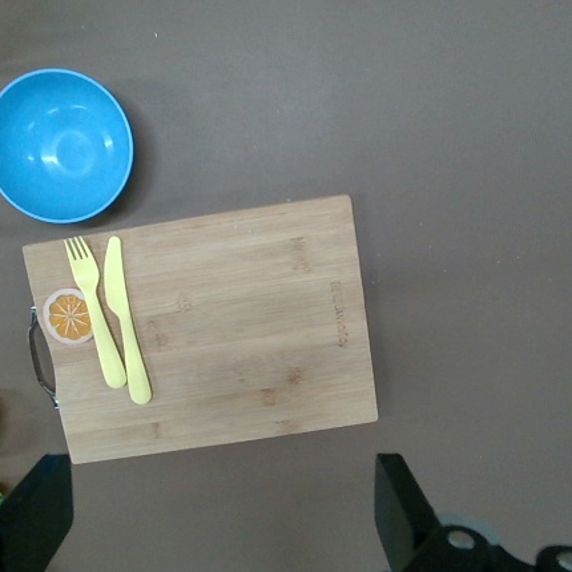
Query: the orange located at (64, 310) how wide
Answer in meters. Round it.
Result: 0.04
